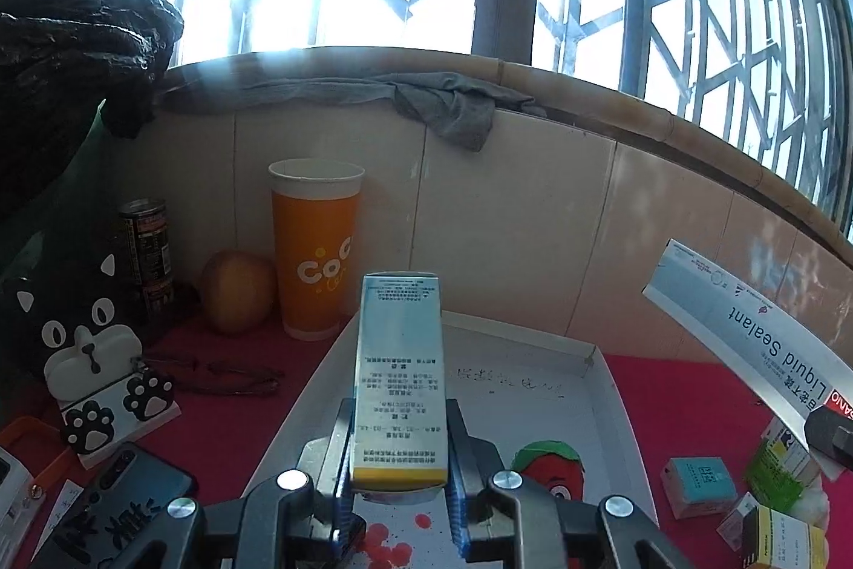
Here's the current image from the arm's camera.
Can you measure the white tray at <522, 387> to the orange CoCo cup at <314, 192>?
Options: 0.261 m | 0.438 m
0.261 m
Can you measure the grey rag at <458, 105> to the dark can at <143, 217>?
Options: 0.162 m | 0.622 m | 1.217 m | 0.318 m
0.318 m
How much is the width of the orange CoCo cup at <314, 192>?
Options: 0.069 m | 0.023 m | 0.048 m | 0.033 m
0.069 m
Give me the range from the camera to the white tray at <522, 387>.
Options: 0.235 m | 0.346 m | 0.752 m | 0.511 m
0.346 m
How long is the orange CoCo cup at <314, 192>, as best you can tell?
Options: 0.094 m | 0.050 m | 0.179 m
0.179 m
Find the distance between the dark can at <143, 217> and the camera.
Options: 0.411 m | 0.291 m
0.291 m
